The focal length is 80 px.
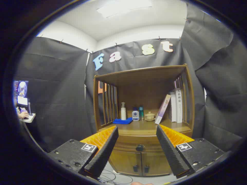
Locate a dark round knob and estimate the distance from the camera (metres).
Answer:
[139,147], 0.305 metres

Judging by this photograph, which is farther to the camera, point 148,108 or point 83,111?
point 83,111

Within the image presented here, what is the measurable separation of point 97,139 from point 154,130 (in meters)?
0.399

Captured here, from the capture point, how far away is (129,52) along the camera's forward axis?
4.274 ft

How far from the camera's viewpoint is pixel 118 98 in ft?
2.634

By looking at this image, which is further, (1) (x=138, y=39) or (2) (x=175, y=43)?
(1) (x=138, y=39)

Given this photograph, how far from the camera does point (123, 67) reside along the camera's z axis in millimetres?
1281

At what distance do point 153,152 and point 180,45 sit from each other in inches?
65.42

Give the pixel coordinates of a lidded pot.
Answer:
(149, 116)

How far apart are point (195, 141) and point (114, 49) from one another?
1781 mm

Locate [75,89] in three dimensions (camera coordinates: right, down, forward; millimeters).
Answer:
(-773, -60, 1147)

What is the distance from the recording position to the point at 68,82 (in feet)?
3.467

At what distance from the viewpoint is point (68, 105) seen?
985 mm

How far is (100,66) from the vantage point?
55.89 inches

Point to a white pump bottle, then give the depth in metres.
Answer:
[123,111], 0.713 metres

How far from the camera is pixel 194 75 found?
753mm

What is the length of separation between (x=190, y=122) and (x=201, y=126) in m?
0.749

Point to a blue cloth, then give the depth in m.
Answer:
(122, 122), 0.601 m

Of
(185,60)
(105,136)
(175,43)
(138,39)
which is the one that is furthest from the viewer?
(138,39)

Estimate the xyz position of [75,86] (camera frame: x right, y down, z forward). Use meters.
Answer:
(-0.775, -0.107, 1.163)

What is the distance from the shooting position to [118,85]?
766mm

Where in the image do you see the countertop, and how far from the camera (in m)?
(148, 127), 0.461 m
